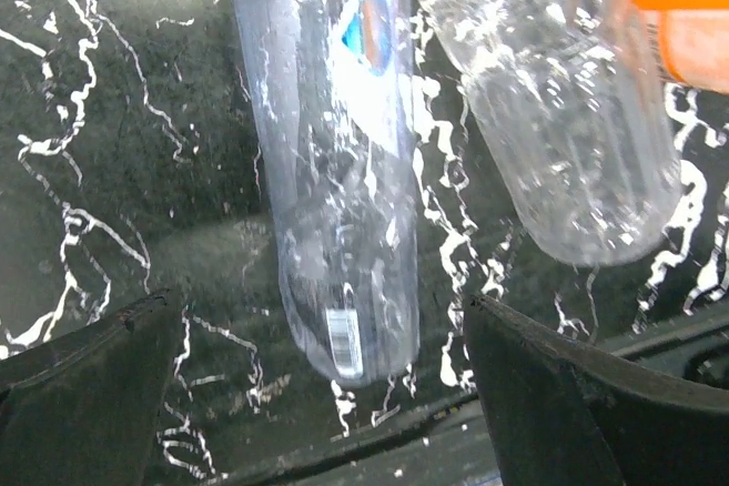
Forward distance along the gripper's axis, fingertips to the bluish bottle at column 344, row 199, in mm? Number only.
35
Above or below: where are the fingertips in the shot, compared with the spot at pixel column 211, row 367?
above
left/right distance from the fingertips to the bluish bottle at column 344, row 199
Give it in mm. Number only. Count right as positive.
8
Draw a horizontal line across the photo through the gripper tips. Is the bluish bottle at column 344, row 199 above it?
yes
